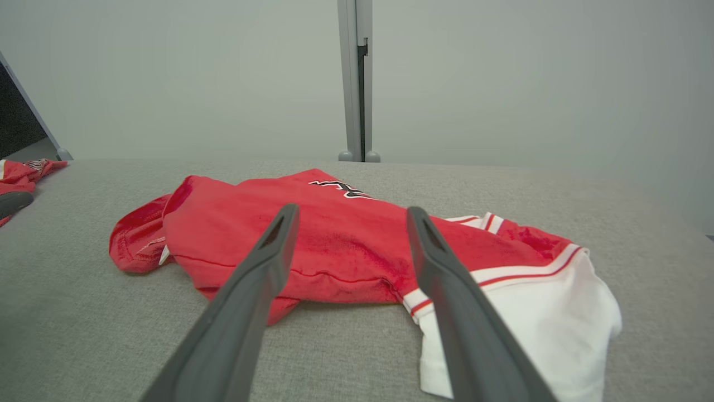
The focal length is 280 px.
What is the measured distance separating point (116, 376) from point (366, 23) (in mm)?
632

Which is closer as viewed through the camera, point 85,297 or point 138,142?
point 85,297

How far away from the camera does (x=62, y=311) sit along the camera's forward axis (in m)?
0.210

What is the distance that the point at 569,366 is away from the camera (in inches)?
6.01

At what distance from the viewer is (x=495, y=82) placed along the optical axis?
572mm

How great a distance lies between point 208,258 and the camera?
0.195 meters

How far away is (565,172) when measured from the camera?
1.225 feet

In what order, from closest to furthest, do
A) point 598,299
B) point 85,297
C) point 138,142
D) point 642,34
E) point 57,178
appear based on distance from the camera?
point 598,299, point 85,297, point 57,178, point 642,34, point 138,142

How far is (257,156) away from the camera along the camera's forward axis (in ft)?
2.501

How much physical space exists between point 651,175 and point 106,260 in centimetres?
103.0

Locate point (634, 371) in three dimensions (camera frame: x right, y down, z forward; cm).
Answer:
(17.8, 11.1, 16.3)

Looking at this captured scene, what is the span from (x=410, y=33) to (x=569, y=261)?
51.0cm

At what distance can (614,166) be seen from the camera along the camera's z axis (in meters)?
0.629

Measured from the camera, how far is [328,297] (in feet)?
0.628

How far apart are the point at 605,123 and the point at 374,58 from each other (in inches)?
20.75

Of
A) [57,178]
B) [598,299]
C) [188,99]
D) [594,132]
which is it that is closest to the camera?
[598,299]

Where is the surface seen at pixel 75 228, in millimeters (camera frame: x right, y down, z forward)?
(-323, 35, 298)

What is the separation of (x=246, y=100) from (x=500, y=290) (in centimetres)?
68.2

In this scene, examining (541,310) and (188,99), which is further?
(188,99)

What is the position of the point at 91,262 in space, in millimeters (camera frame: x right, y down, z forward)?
(-257, 62, 253)

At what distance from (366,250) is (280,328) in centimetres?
8.3

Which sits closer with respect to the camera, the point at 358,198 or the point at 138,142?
the point at 358,198

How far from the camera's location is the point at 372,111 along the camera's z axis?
648 millimetres
